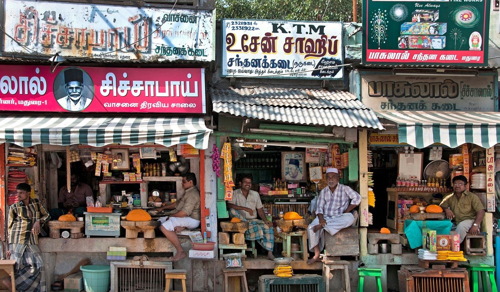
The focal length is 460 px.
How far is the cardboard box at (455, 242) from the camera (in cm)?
735.2
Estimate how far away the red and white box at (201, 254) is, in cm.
709.4
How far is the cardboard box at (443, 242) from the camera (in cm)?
733.6
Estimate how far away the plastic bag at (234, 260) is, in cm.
719.5
